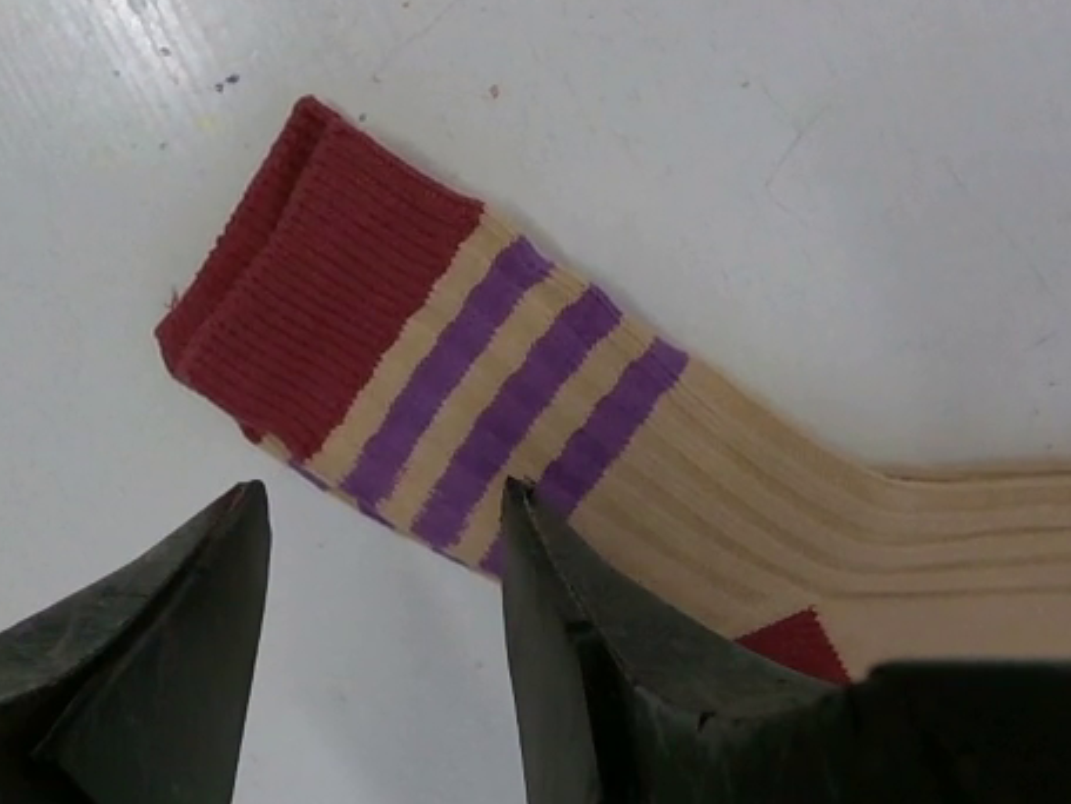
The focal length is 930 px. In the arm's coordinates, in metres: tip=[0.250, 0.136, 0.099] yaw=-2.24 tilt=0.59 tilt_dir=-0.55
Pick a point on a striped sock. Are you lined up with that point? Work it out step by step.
Striped sock: pixel (376, 325)
Spot straight below the gripper: (422, 372)
Error right in the picture ~ -0.011 m
Error up in the picture ~ 0.013 m
Picture right, in the arm's axes = (cos(yaw), sin(yaw)) = (cos(-2.24), sin(-2.24)) = (-0.620, -0.784)
Picture up, in the arm's axes = (-sin(yaw), cos(yaw)) = (0.784, -0.620)
Move = error right * picture right + error up * picture up = -0.011 * (-0.620, -0.784) + 0.013 * (0.784, -0.620) = (0.017, 0.001) m
New position = tip + move = (0.250, 0.136) + (0.017, 0.001) = (0.267, 0.137) m
Length of the move = sqrt(0.017**2 + 0.001**2) = 0.017 m
Lined up (within 0.02 m)? 0.017 < 0.02, so yes
